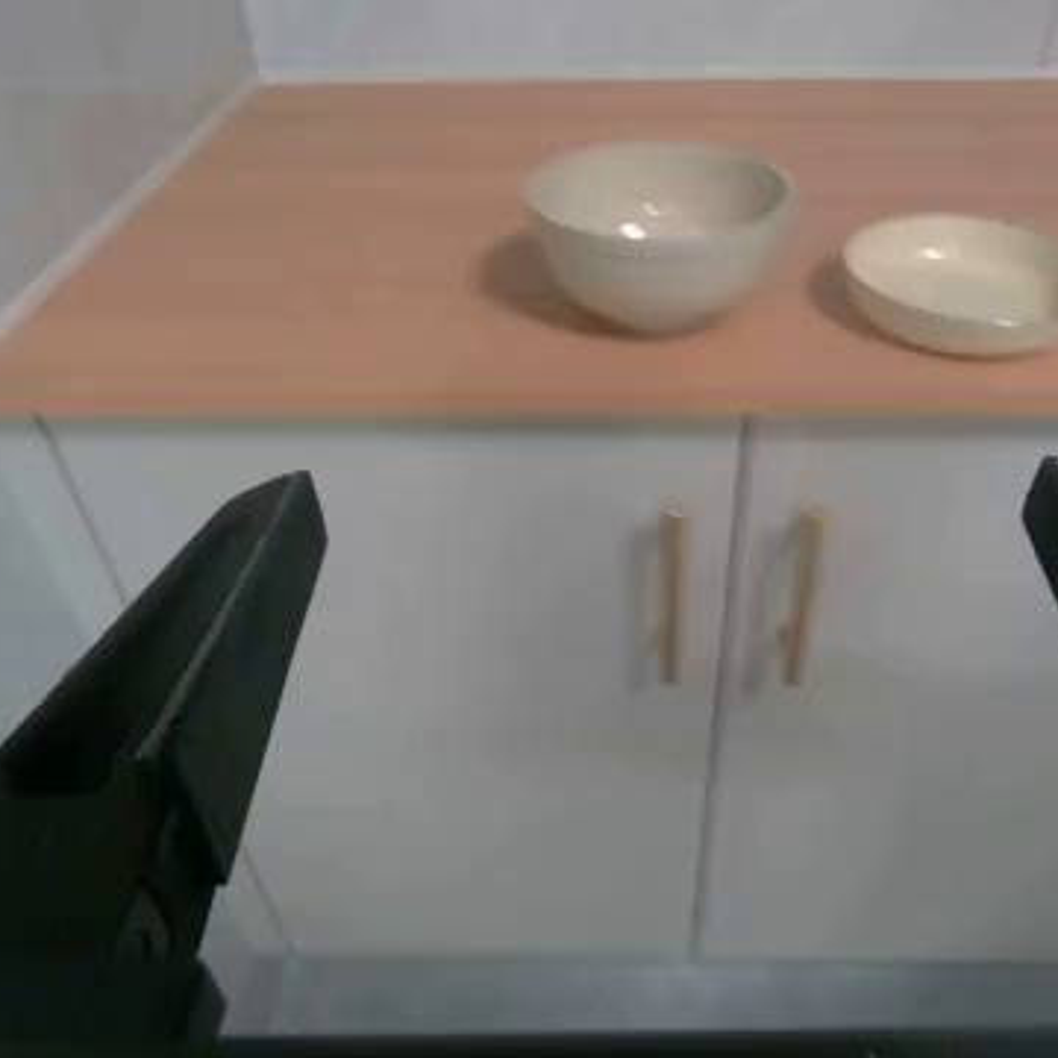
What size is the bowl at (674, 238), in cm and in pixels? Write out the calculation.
Actual span ≈ 11.9 cm
Opposite edges: (539, 238), (783, 238)
Span in the image = 783 − 539 = 244 px
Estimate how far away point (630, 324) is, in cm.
50.5
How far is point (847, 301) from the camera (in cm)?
55.3
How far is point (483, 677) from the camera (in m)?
0.64
